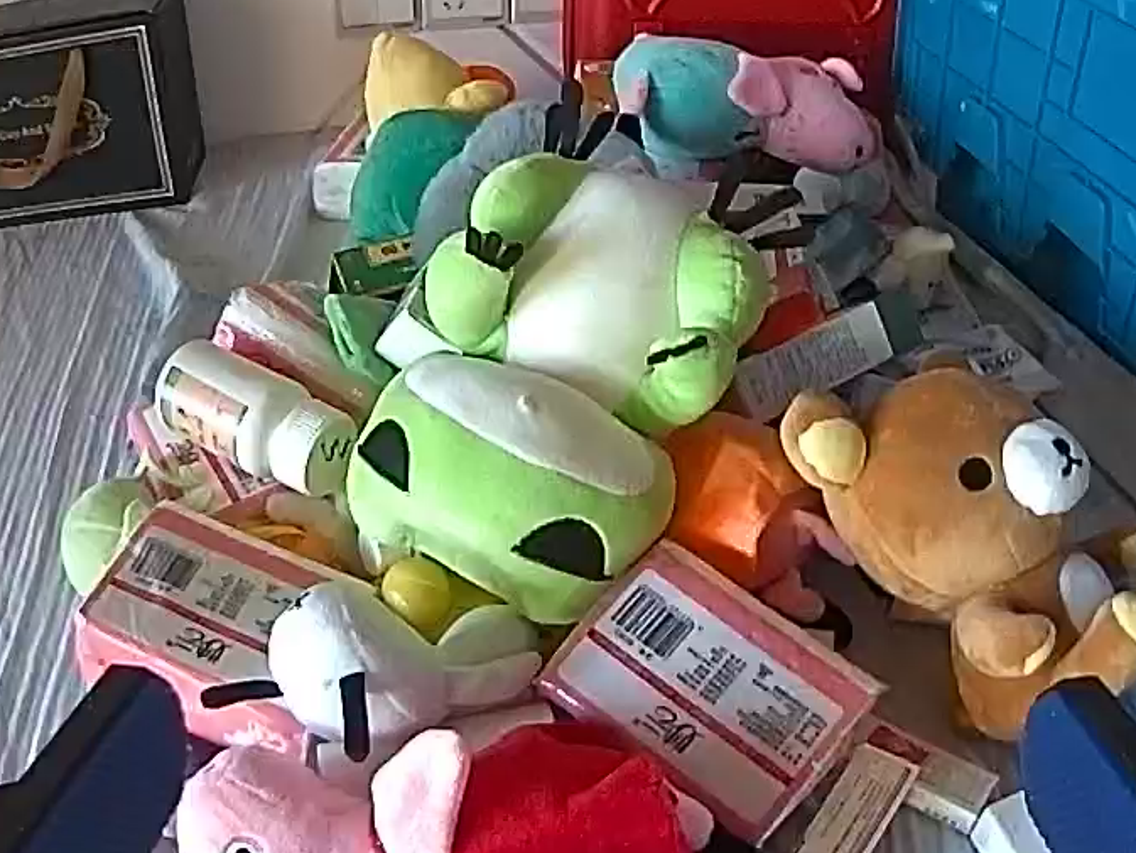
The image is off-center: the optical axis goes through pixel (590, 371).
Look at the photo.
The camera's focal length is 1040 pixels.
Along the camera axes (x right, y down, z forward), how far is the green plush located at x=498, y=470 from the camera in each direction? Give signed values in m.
-0.038, 0.035, 0.414
